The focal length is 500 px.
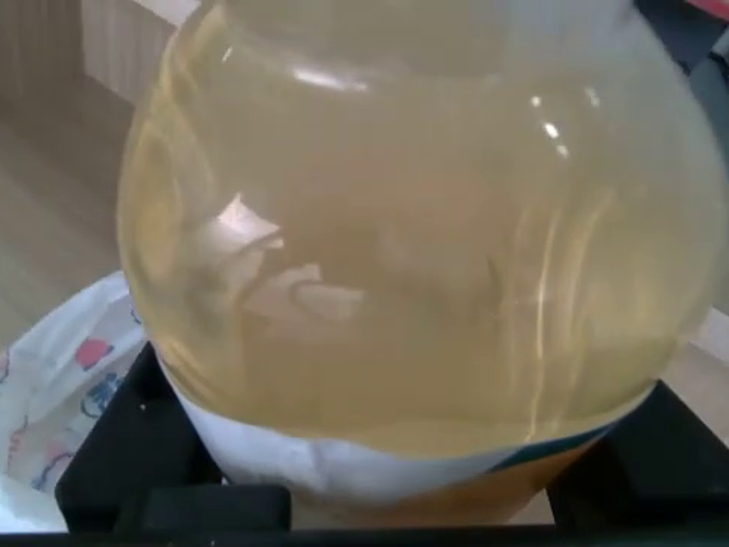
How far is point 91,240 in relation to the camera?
1.570 feet

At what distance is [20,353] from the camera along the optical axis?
36.4 centimetres

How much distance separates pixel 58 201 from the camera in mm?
496

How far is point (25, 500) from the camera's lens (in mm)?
299

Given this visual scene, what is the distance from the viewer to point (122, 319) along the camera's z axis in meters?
0.408

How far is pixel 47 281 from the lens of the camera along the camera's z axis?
1.421ft
